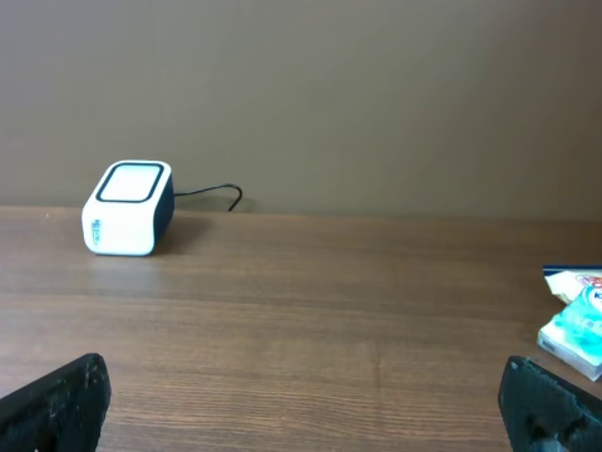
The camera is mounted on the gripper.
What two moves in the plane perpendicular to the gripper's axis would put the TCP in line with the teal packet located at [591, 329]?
Right by 24.7 cm; down by 15.6 cm

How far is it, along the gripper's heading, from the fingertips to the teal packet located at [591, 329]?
21.0 cm

